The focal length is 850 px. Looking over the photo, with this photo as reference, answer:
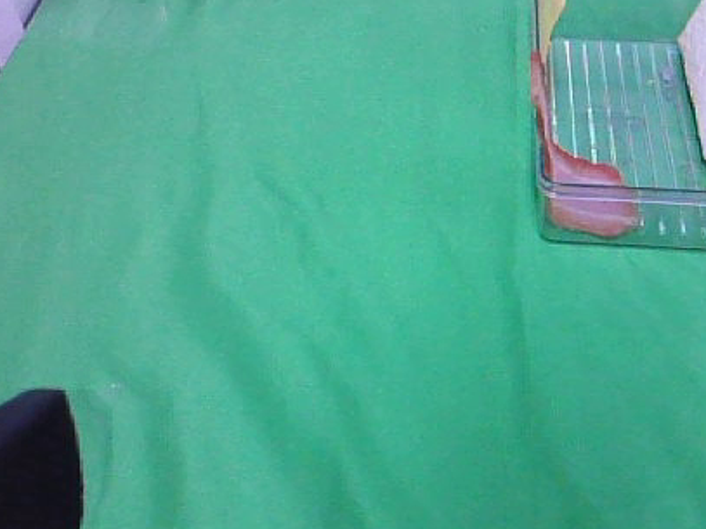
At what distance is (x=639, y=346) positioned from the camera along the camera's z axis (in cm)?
41.4

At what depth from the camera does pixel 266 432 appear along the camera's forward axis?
1.300 feet

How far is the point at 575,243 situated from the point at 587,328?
5.4 centimetres

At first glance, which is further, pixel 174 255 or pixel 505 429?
pixel 174 255

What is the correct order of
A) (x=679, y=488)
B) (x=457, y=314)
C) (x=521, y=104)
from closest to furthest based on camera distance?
1. (x=679, y=488)
2. (x=457, y=314)
3. (x=521, y=104)

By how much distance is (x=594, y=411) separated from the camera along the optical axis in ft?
1.294

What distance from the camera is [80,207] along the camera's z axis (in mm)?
483

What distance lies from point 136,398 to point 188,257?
0.082 metres

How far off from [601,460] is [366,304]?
13.5 centimetres

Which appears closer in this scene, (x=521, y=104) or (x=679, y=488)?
(x=679, y=488)

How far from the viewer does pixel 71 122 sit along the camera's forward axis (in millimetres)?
524

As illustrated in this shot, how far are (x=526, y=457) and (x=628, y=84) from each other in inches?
10.44

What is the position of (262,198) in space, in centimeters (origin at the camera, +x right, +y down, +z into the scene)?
(-5.0, -3.7, 48.2)

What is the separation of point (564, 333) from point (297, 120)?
209 mm

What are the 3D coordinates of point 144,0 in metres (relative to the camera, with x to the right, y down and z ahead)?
(-0.142, -0.182, 0.596)

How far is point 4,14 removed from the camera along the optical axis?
1.942ft

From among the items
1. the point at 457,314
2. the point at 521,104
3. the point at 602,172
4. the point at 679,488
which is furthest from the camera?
the point at 521,104

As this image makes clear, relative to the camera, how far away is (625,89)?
0.524 metres

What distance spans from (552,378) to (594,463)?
44 millimetres

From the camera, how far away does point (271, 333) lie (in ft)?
1.403

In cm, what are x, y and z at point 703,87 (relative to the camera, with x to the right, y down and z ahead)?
(20.8, -10.5, 49.2)

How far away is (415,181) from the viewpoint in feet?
1.592
